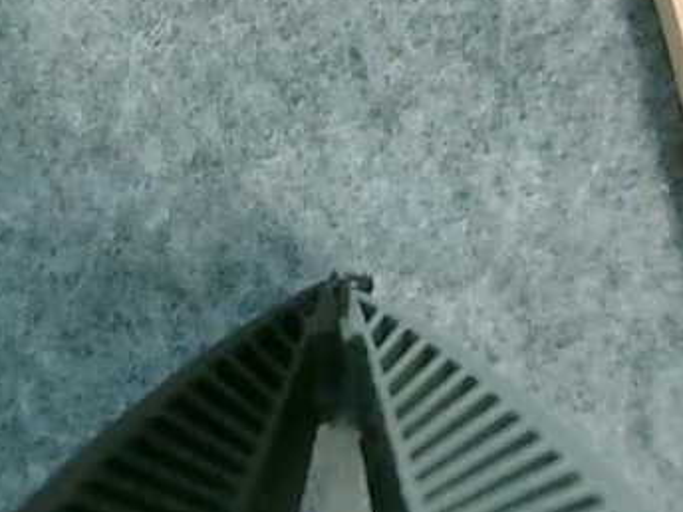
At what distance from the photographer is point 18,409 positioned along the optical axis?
0.142 m

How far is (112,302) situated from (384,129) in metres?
0.049

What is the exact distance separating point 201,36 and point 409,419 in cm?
7.3

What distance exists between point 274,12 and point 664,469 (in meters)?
0.089

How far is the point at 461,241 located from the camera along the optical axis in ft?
0.440

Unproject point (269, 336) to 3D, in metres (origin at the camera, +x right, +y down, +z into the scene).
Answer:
(-0.009, 0.010, 0.117)

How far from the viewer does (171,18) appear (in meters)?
0.140

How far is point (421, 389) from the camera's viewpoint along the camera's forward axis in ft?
0.328

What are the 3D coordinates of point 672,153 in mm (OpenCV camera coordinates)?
(49, -15, 131)

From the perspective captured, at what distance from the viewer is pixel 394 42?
0.136m

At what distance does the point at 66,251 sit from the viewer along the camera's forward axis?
141 mm

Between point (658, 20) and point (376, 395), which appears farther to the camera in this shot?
point (658, 20)

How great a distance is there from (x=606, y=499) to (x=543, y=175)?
0.060 m

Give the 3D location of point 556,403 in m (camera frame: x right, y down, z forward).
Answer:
(0.031, 0.021, 0.133)

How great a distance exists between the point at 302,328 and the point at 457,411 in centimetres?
2.9

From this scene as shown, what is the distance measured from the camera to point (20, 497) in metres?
0.142

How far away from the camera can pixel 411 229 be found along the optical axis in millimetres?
135

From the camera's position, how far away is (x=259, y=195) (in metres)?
0.138

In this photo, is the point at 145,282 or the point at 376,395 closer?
the point at 376,395

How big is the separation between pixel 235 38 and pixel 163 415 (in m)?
0.064
